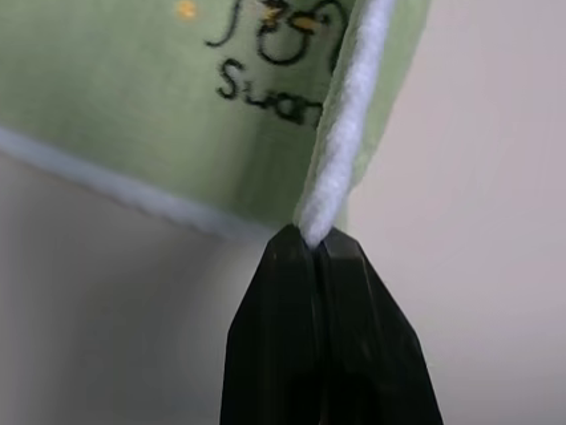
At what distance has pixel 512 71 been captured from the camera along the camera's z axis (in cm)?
19.2

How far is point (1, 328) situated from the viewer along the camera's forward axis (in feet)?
0.54

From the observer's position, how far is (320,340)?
0.254 feet

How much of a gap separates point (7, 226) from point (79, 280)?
2.9 centimetres

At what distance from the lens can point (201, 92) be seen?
16.8cm

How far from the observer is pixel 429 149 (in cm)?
18.8

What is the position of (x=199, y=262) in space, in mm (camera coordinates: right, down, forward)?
(-28, 17, 175)

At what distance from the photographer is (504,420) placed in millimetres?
196

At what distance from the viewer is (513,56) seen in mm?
192

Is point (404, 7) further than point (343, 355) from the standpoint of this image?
Yes

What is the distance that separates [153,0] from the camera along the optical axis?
0.539 ft

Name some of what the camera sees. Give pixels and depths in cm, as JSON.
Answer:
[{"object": "white edging", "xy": [356, 124], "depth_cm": 10.7}, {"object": "dark logo", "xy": [278, 43], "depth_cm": 17.1}]

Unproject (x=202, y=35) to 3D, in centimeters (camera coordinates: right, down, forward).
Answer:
(-2.6, -5.8, 16.7)

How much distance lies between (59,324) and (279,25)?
0.12 meters

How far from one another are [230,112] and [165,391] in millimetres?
95

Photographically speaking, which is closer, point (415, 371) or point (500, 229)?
point (415, 371)

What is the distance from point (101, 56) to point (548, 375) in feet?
0.63
